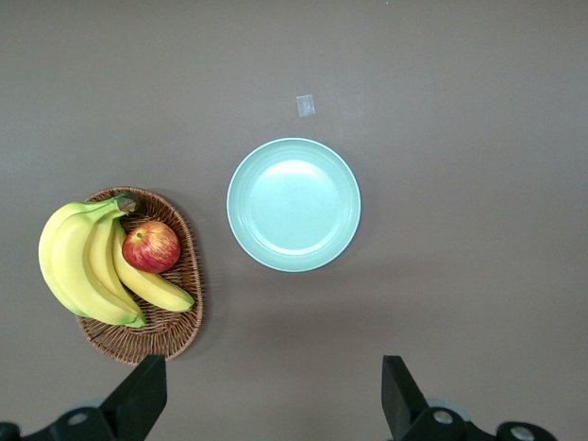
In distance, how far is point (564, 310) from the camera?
1.814 feet

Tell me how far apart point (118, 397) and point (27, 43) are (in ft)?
2.18

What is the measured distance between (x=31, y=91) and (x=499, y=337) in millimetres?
829

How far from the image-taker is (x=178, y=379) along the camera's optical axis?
0.60 m

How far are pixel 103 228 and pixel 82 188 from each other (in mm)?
123

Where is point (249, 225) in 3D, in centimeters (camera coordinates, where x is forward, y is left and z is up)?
(56.2, 6.8, -0.7)

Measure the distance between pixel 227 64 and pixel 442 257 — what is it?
43.8cm

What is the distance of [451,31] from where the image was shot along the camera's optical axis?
52.9 cm

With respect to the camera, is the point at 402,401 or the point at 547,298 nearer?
the point at 402,401

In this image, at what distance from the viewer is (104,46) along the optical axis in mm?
562

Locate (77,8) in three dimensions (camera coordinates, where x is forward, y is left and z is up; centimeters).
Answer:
(56.0, 32.9, 32.2)

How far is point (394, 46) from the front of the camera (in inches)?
21.09

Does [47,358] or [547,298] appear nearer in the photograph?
[547,298]

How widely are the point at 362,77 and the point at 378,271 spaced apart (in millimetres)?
293

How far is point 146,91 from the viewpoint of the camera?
56.4 centimetres

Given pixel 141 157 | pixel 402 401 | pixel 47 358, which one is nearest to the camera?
pixel 402 401

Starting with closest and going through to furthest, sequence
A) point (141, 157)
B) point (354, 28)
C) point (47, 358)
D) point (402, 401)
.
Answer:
1. point (402, 401)
2. point (354, 28)
3. point (141, 157)
4. point (47, 358)

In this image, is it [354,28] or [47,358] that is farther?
[47,358]

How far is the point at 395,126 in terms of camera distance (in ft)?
1.79

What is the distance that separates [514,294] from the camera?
55.6 centimetres

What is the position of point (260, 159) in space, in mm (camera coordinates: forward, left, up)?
(551, 49, 92)

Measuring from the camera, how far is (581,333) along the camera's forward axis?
554mm

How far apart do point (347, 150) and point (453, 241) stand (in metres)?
0.21
